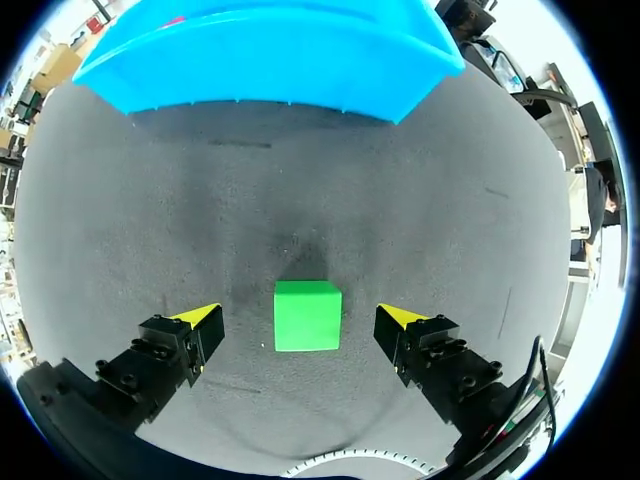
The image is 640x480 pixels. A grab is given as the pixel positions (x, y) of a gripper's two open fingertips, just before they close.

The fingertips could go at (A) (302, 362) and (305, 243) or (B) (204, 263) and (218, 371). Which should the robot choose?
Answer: A

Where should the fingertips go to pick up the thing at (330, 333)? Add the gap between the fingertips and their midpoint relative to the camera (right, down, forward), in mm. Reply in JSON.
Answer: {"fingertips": [[256, 307], [353, 306]], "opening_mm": 50, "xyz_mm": [-1, 38, 103]}

